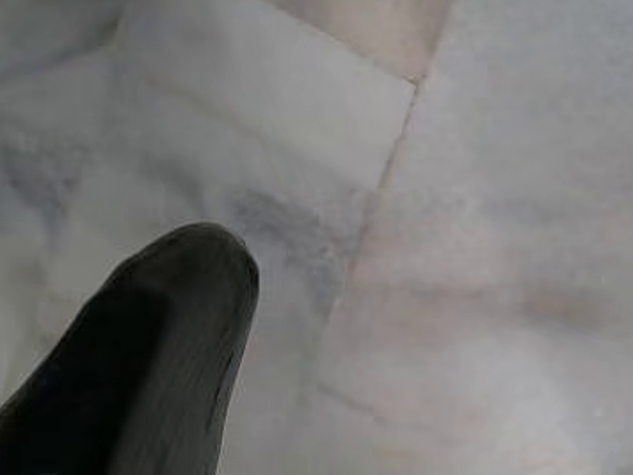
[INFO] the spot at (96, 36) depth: 737 mm
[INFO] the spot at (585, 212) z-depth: 638 mm
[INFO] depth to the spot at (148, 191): 697 mm
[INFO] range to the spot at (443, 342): 636 mm
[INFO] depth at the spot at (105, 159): 710 mm
